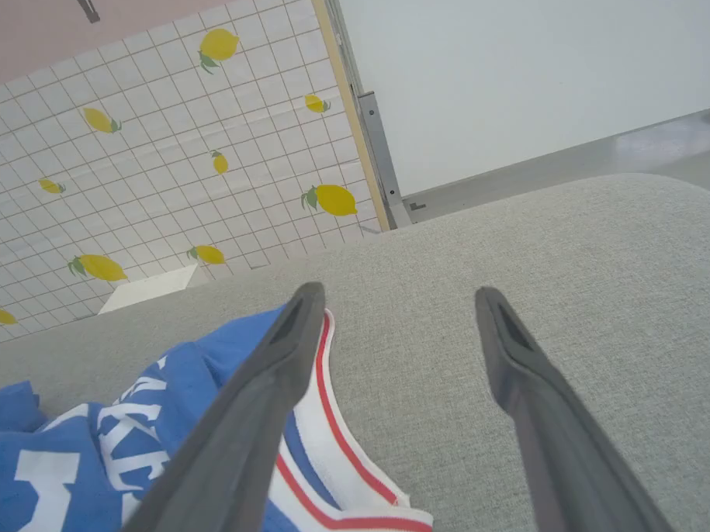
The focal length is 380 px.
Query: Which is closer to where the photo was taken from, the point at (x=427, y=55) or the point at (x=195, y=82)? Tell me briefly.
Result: That would be the point at (x=195, y=82).
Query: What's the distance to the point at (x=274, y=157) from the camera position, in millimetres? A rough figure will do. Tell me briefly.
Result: About 823 millimetres from the camera.
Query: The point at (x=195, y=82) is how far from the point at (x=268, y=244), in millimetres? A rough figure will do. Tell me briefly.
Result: They're about 372 millimetres apart.
